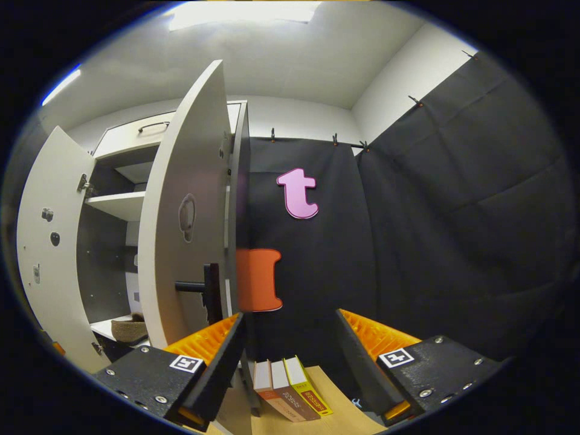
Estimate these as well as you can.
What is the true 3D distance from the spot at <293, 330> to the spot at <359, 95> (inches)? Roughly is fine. 92 inches
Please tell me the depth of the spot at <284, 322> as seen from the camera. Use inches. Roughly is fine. 27 inches
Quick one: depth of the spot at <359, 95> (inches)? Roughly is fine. 62 inches
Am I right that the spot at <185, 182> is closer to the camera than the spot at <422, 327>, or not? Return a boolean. True
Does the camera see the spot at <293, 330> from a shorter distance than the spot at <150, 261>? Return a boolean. False
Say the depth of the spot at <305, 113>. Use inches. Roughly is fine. 66 inches
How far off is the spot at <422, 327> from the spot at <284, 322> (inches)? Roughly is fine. 23 inches
